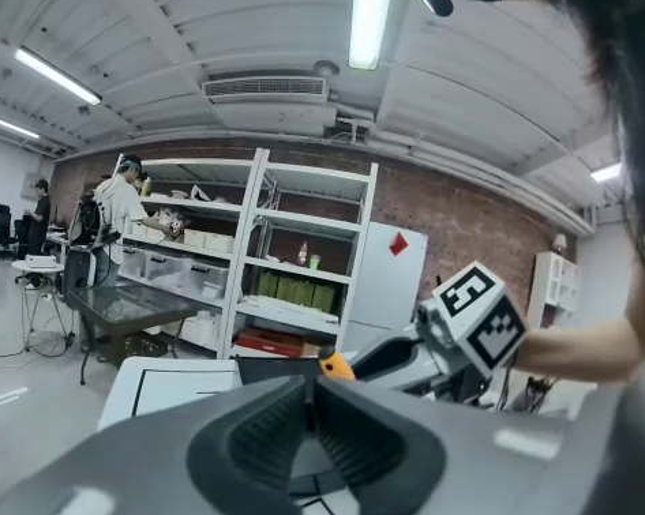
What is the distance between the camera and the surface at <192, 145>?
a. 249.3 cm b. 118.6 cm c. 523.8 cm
a
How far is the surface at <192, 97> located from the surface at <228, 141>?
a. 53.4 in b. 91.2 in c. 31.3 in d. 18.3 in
c
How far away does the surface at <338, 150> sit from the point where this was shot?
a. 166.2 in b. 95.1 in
b
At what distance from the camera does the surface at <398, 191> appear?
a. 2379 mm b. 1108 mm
a
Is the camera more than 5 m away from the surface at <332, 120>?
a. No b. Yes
a
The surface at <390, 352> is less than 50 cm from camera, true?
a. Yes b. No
a
